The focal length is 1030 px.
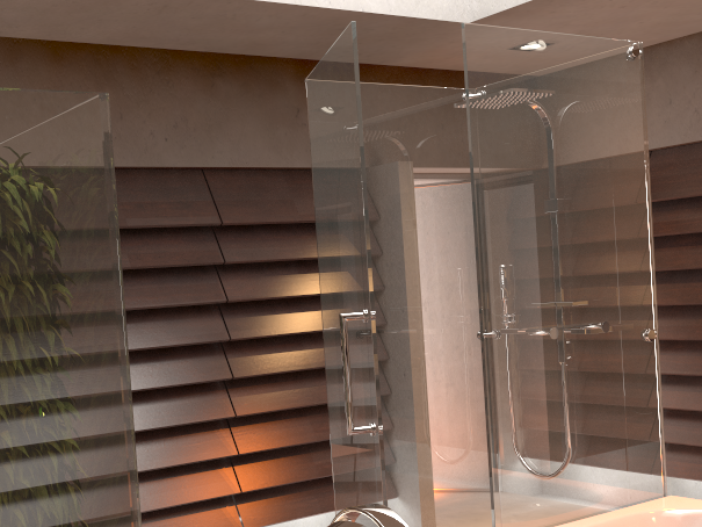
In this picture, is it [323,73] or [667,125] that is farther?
[667,125]

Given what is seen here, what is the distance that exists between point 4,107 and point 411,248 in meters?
2.62

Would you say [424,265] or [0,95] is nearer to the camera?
[0,95]

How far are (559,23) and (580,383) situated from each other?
194cm

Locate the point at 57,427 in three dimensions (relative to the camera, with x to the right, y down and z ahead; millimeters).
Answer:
(-581, 324, 1990)

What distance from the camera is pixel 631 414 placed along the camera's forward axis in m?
3.84

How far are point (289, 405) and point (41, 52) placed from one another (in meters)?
2.07

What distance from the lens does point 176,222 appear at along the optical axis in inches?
192

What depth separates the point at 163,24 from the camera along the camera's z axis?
4.28 metres

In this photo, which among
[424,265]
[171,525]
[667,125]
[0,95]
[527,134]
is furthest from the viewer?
[667,125]

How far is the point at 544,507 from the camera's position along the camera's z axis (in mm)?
3545

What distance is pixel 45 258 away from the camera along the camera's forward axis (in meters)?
2.00

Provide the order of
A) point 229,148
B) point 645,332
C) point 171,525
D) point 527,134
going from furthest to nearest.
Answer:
point 229,148 → point 171,525 → point 645,332 → point 527,134

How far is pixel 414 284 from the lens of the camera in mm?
4409

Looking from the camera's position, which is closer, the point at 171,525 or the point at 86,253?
the point at 86,253

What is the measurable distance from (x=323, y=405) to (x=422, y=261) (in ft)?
4.35

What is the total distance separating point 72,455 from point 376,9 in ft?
9.42

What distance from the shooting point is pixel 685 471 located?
5.67 metres

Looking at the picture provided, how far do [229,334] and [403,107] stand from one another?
4.69ft

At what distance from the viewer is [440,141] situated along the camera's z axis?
454 cm

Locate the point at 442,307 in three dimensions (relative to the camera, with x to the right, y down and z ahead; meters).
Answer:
(0.40, 0.19, 4.50)

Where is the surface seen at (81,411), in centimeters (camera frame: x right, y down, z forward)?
(-54, 30, 202)

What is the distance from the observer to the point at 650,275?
3.94 metres
